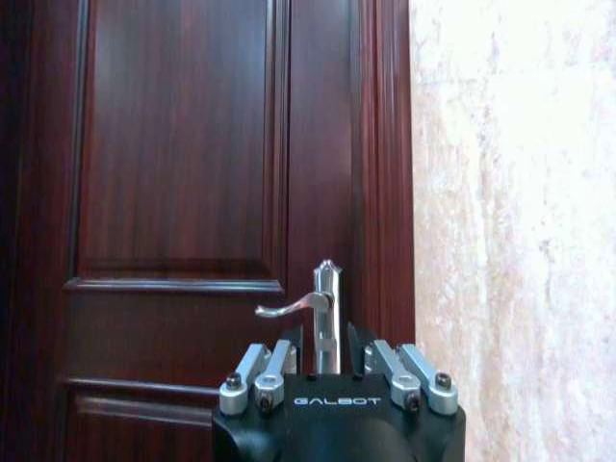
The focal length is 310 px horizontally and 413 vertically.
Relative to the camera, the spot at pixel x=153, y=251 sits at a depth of 56 cm.
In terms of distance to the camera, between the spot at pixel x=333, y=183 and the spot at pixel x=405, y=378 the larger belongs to the spot at pixel x=333, y=183.
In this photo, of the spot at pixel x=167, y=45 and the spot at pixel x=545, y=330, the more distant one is the spot at pixel x=167, y=45.
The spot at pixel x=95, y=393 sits 56 cm from the camera.
